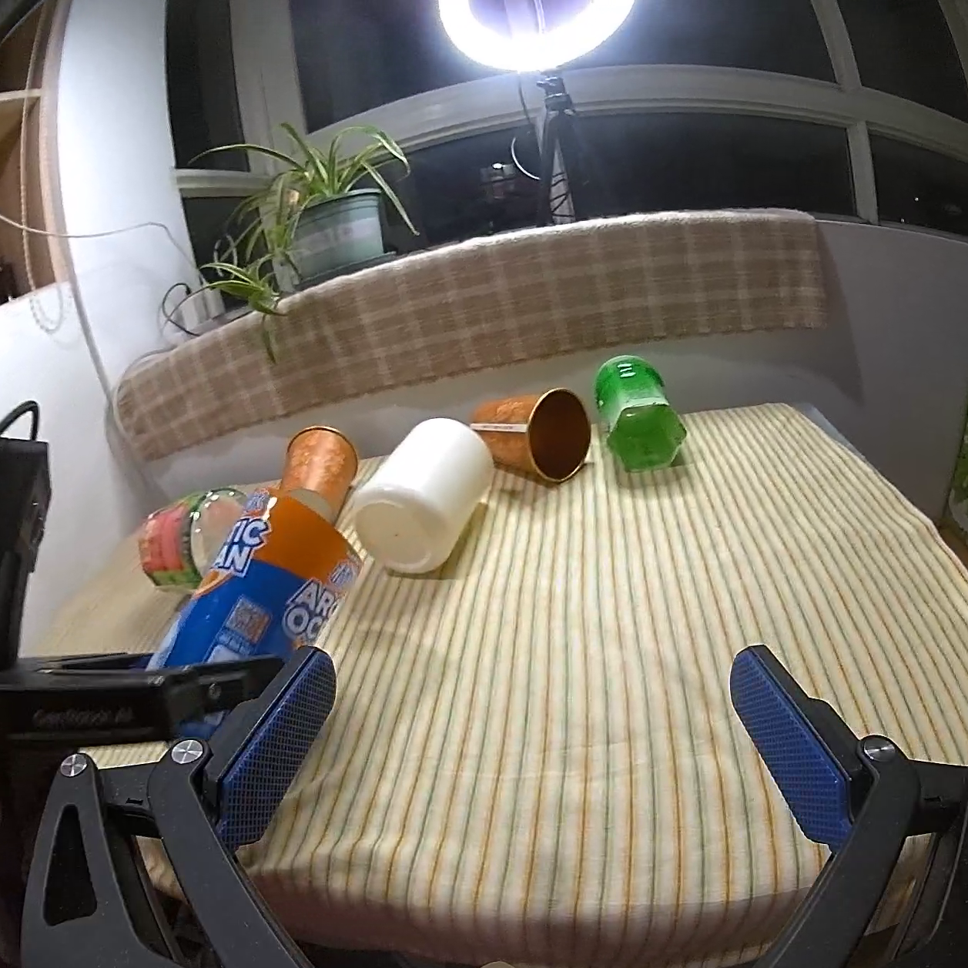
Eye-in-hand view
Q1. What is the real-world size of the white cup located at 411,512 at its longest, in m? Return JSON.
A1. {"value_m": 0.11}

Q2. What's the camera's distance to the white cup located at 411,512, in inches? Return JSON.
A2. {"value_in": 11}

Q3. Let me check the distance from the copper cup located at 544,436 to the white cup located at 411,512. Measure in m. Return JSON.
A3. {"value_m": 0.15}

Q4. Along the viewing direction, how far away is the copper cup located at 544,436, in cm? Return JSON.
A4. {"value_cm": 38}

